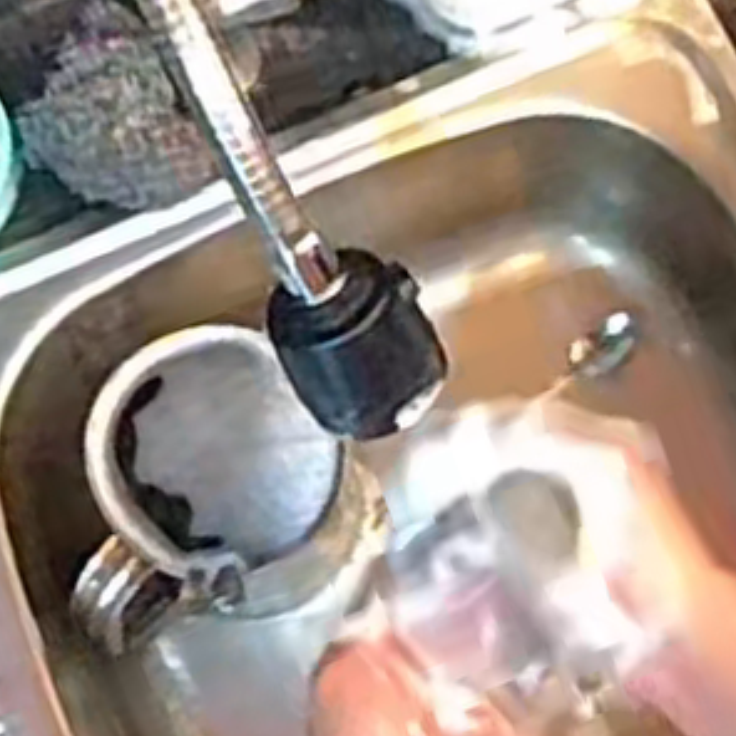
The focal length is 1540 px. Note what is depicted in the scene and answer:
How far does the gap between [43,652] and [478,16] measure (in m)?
0.360

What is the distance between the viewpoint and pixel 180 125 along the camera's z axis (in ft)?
2.393

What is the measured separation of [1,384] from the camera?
724 mm

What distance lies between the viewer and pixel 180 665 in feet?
2.531

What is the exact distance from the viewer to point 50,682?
0.678 meters

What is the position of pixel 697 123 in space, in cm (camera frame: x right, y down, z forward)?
(15.6, -11.5, 72.6)

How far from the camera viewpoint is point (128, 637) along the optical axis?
717 millimetres

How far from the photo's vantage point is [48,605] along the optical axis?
701 millimetres

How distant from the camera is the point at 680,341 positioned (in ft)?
2.663

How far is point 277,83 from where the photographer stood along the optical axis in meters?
0.772

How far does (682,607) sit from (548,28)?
339 mm

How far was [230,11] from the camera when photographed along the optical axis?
722 millimetres

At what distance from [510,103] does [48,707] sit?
1.159 ft

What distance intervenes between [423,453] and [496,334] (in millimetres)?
272

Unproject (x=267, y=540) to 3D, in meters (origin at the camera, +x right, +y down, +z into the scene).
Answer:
(-0.045, 0.078, 0.693)

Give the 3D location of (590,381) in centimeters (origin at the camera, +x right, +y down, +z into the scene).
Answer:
(12.0, 0.7, 82.7)

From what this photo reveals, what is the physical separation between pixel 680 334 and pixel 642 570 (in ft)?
1.010
